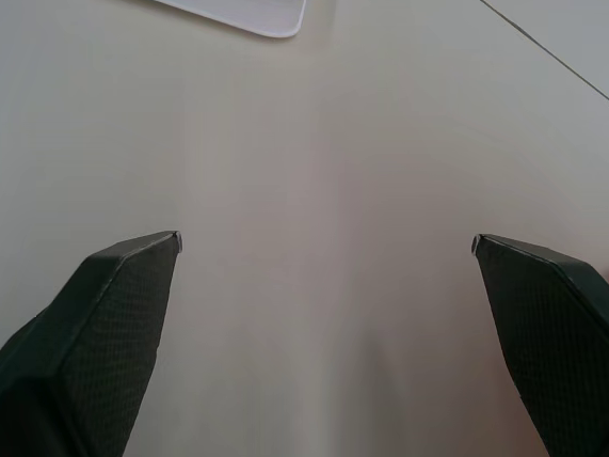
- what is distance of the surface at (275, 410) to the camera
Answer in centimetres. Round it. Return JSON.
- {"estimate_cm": 11}
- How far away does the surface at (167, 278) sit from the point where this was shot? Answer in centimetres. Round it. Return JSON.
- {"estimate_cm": 9}
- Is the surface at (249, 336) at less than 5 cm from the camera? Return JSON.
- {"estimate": false}
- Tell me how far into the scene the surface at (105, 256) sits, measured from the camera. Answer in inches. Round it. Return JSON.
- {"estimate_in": 3}
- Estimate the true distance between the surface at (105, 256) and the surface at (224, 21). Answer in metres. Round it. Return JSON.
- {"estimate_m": 0.15}
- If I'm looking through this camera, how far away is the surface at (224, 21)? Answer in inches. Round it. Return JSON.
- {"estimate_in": 7}
